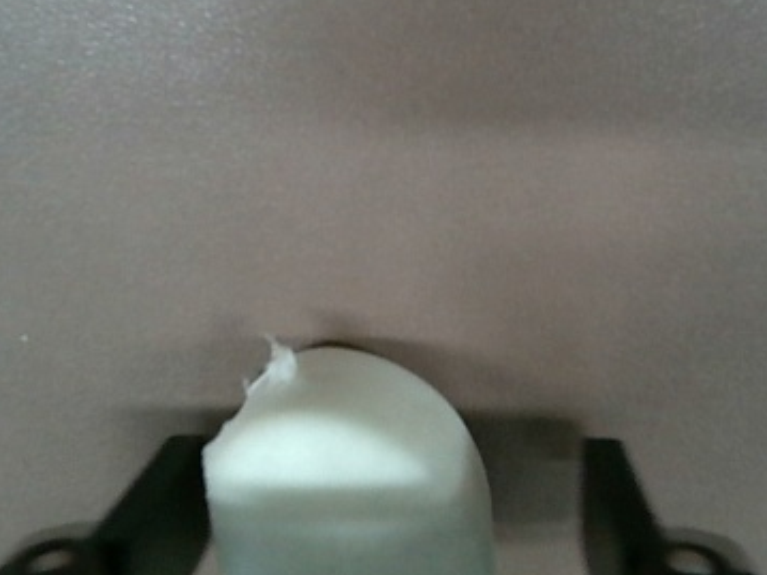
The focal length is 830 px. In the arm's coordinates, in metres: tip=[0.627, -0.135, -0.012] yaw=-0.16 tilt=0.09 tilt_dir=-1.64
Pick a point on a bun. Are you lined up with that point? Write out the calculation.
Bun: at (355, 524)
Going straight down, the gripper lands at: (392, 502)
Gap right in the picture: about -0.003 m
Gap up in the picture: about 0.018 m (measured parallel to the ground, though from here the point appears below the landing spot)
Picture right, in the arm's axes = (cos(yaw), sin(yaw)) = (cos(-0.16), sin(-0.16)) = (0.987, -0.159)
Picture up, in the arm's axes = (-sin(yaw), cos(yaw)) = (0.159, 0.987)
Move = gap right * picture right + gap up * picture up = -0.003 * (0.987, -0.159) + 0.018 * (0.159, 0.987) = (0.000, 0.018) m
New position = tip + move = (0.627, -0.135) + (0.000, 0.018) = (0.627, -0.117) m
Distance to move = sqrt(0.000^2 + 0.018^2) = 0.018 m
Lined up (within 0.02 m)? 0.018 < 0.02, so yes
